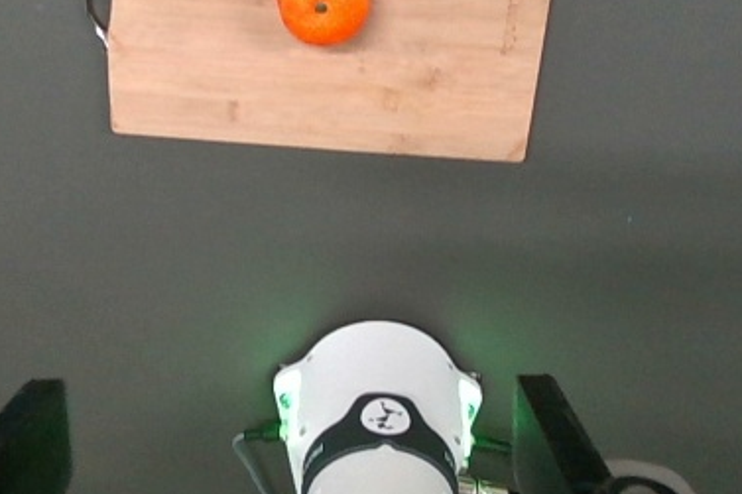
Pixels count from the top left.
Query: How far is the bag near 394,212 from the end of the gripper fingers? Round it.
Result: not in this picture
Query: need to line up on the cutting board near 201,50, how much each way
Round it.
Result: left by 10 cm, up by 9 cm
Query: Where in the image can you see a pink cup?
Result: pink cup not found
